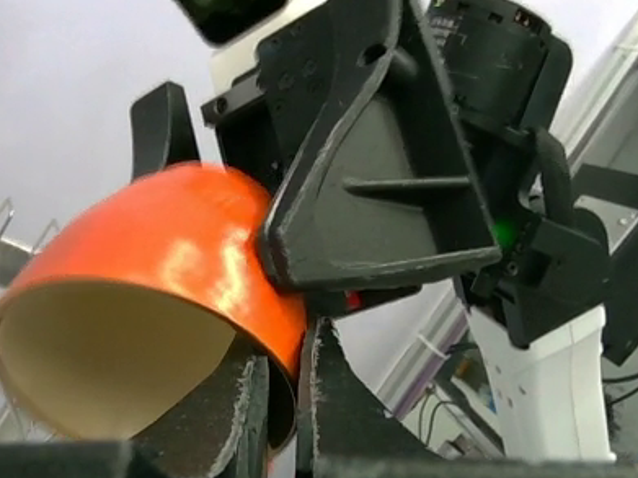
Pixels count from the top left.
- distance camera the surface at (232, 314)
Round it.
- 0.11 m
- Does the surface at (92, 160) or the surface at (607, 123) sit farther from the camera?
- the surface at (607, 123)
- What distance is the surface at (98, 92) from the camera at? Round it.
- 0.48 m
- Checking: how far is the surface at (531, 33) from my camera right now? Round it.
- 0.26 m
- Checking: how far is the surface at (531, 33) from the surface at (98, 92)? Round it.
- 0.34 m
